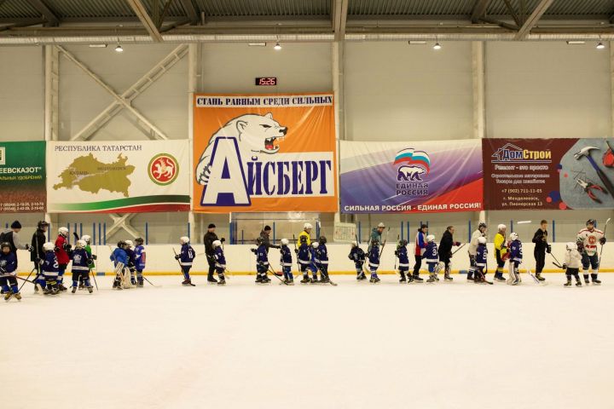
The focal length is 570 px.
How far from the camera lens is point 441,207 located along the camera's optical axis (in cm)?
2094

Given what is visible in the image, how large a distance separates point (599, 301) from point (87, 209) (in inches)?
684

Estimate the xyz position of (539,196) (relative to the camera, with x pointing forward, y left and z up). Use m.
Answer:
(21.11, -8.60, 0.30)

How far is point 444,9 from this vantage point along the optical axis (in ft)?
68.7

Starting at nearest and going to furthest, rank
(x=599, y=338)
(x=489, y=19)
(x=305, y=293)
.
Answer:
1. (x=599, y=338)
2. (x=305, y=293)
3. (x=489, y=19)

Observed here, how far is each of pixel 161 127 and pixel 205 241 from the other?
27.1 feet

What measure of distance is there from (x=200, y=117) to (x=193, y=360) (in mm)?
16931

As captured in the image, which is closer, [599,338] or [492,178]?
[599,338]

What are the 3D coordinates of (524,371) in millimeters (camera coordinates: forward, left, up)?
(4805, -1829, -1405)

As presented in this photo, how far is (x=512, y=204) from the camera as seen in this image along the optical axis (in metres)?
21.1

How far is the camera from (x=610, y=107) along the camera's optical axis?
2228 cm

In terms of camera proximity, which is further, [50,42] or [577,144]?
[577,144]

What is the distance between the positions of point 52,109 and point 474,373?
68.8ft

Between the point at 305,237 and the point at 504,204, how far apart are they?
9.83m

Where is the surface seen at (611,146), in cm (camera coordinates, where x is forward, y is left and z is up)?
(2098, -1122, 212)

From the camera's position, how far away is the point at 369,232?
21844mm

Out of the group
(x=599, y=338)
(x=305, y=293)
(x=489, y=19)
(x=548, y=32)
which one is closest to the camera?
(x=599, y=338)

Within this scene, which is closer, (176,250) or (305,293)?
(305,293)

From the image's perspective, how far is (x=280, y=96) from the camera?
840 inches

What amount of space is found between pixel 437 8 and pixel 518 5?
9.30 ft

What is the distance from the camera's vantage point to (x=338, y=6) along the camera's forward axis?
14.2 metres

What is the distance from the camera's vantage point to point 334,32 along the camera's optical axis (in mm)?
15703

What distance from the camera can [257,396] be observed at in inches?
162
